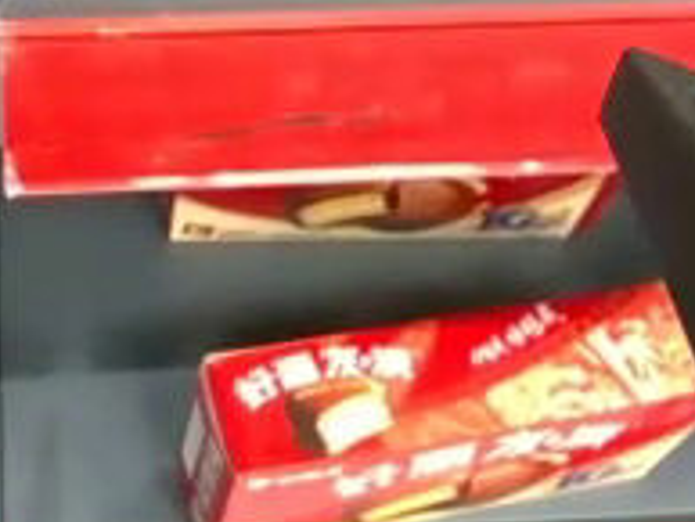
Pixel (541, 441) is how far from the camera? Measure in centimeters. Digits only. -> 55.7
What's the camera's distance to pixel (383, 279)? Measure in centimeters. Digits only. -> 67.0
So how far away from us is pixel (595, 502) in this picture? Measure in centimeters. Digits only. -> 64.1
